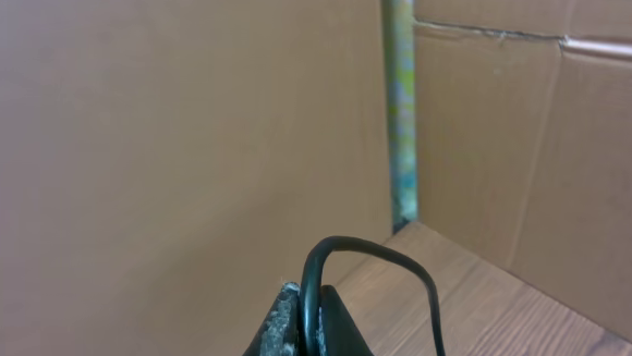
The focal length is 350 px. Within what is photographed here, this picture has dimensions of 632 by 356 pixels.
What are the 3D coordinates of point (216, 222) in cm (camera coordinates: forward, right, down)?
(47.6, -13.4, 6.0)

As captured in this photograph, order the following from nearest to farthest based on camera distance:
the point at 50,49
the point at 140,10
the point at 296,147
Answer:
the point at 50,49, the point at 140,10, the point at 296,147

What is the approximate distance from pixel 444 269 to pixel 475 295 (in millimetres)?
74

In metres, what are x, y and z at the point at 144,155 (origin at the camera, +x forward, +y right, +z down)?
(0.386, -0.188, -0.025)

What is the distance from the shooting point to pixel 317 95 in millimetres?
503

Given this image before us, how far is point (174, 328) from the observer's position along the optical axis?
1.627ft

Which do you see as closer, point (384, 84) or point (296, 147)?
point (296, 147)

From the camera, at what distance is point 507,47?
44.3 centimetres

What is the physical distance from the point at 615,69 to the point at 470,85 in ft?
0.560

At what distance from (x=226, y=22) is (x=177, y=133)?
0.442ft

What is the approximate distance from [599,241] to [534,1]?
337 mm

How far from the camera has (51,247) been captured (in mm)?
361

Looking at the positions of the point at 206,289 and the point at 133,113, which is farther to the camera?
the point at 206,289

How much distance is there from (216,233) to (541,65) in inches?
18.26

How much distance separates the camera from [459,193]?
0.653m

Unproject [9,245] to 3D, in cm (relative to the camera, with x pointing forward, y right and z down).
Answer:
(33.8, -29.5, 6.5)

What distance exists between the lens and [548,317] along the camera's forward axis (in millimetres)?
582

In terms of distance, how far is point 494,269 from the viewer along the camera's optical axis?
0.668 m

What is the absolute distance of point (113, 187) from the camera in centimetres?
37.8

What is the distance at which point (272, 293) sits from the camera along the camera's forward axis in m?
0.600

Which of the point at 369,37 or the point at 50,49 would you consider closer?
the point at 50,49

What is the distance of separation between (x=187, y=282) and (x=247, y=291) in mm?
109

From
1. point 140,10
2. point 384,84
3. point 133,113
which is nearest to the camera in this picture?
point 140,10
